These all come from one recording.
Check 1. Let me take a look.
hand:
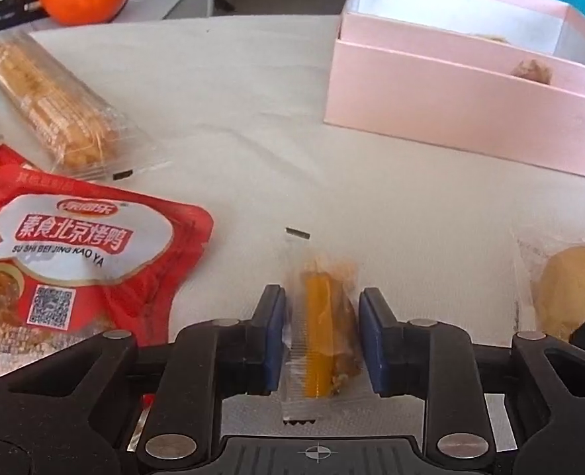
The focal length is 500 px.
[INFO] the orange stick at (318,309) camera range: 5.6 in
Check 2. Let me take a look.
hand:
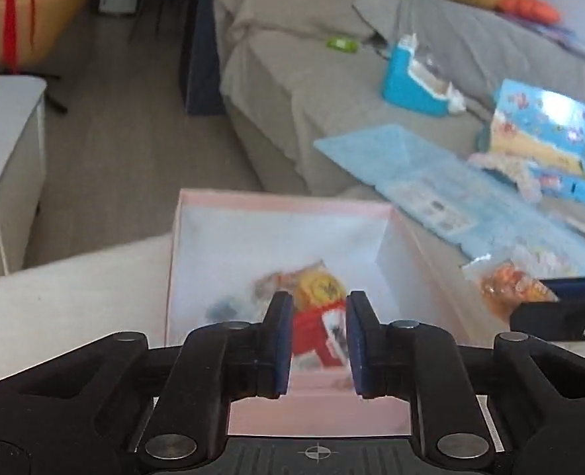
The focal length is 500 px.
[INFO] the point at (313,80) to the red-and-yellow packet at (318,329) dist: 40.9 in
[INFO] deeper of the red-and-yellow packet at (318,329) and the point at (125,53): the point at (125,53)
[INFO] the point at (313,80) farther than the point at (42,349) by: 37.7 in
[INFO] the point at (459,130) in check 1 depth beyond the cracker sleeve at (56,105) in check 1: 2.0 in
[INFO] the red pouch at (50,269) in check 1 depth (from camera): 5.7 in
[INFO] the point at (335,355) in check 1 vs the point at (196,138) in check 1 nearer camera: the point at (335,355) in check 1
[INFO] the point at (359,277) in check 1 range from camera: 7.4 in
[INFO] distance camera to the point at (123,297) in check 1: 5.9 in
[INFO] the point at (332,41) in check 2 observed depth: 65.3 in
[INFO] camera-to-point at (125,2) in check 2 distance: 141.5 in
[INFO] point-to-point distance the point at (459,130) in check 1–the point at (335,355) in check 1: 6.9 in
